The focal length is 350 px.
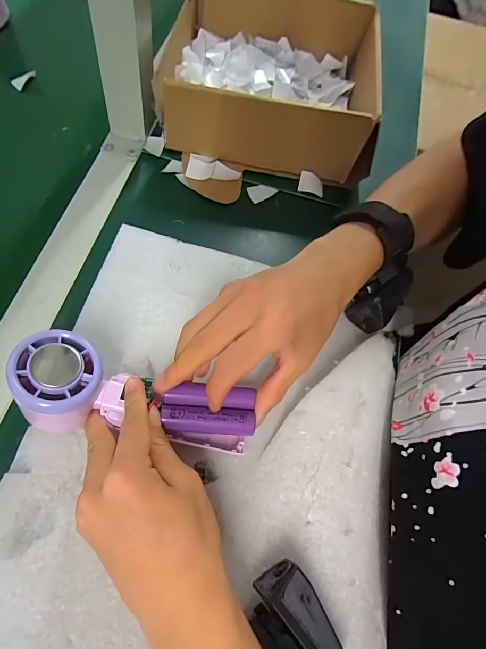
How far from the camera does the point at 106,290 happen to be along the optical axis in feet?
0.983

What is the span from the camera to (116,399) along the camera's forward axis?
0.233m

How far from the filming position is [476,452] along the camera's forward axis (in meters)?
0.196

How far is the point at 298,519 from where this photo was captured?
238 mm

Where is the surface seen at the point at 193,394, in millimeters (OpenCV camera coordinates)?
(-36, 51, 245)

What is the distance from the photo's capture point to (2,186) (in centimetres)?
49.8

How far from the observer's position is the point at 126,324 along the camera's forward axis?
0.291 m

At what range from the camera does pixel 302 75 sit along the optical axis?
1.550ft

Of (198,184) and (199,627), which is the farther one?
(198,184)

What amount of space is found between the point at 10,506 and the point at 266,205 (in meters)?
0.353

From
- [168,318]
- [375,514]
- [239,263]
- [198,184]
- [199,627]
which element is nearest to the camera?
[199,627]

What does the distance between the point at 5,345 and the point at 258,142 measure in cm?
30.9

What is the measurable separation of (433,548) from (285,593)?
8.6cm

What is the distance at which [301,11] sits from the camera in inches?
18.69

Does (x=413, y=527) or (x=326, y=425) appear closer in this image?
(x=413, y=527)

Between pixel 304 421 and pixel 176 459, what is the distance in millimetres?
105

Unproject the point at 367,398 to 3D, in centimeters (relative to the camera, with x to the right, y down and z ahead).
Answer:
(9.4, 5.9, 28.0)

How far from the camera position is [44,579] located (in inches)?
7.66

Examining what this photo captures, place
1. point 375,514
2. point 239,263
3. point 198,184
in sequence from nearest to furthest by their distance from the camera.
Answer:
point 375,514 → point 239,263 → point 198,184

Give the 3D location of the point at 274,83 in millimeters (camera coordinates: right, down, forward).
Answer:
(30, -264, 440)

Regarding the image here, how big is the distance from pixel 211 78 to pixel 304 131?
0.130 m

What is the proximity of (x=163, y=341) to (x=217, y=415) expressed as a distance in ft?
0.288
